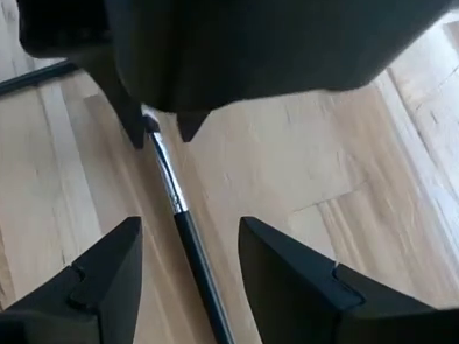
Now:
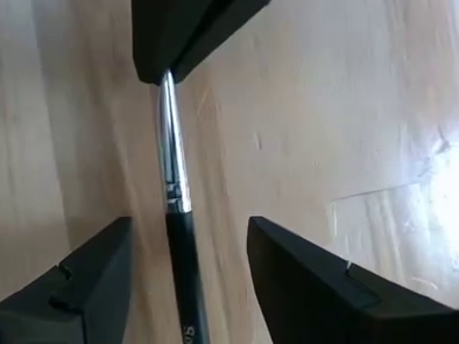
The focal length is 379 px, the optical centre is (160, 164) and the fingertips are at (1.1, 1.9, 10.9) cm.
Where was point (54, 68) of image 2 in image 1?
[86, 153]
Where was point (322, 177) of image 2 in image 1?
[281, 197]
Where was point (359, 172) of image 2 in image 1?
[309, 189]
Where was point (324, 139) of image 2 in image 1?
[278, 170]
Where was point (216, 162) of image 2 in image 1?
[200, 197]
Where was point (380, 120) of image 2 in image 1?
[321, 151]
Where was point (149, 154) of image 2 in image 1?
[153, 200]
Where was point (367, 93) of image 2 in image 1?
[307, 134]
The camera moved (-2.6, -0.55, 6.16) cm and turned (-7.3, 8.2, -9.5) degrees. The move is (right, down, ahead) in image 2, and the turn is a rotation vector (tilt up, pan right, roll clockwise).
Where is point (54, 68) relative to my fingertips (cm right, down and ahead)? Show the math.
Same point in image 1: (86, 153)
Lens distortion: small
Without the rotation = (86, 153) rotated by (7.3, -8.2, 9.5) degrees = (34, 86)
Disparity in x = 34 - 54 = -20 px
Pixels from centre = 34 - 160 = -126 px
Depth = (focal length × move right - pixels from centre × move ahead) / disparity = (379 × (-2.6) - (-126) × 6.16) / (-20) = (-985.4 - (-776.16)) / (-20) = -209.24 / (-20) = 10.5 cm
Right of the camera = (x - centre x) × depth / focal length = (54 - 160) × 10.5 / 379 = -2.9 cm
Down from the camera = (y - centre y) × depth / focal length = (68 - 164) × 10.5 / 379 = -2.7 cm
From the fingertips = (right, down, depth) - fingertips = (-2.9, -2.7, 10.5) - (1.1, 1.9, 10.9) = (-4.0, -4.6, -0.4) cm
If I closed now, would that point be between the fingertips? no
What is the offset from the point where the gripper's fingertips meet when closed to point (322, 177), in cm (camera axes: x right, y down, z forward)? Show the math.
Same point in image 1: (281, 197)
Lens distortion: small
Without the rotation = (281, 197) rotated by (7.3, -8.2, 9.5) degrees = (220, 163)
Disparity in x = 220 - 322 = -102 px
Pixels from centre = 220 - 160 = 60 px
Depth = (focal length × move right - pixels from centre × move ahead) / disparity = (379 × (-2.6) - 60 × 6.16) / (-102) = (-985.4 - 369.6) / (-102) = -1355 / (-102) = 13.3 cm
Right of the camera = (x - centre x) × depth / focal length = (322 - 160) × 13.3 / 379 = 5.7 cm
Down from the camera = (y - centre y) × depth / focal length = (177 - 164) × 13.3 / 379 = 0.5 cm
From the fingertips = (right, down, depth) - fingertips = (5.7, 0.5, 13.3) - (1.1, 1.9, 10.9) = (4.6, -1.4, 2.4) cm
If I closed now, would that point be between the fingertips? no
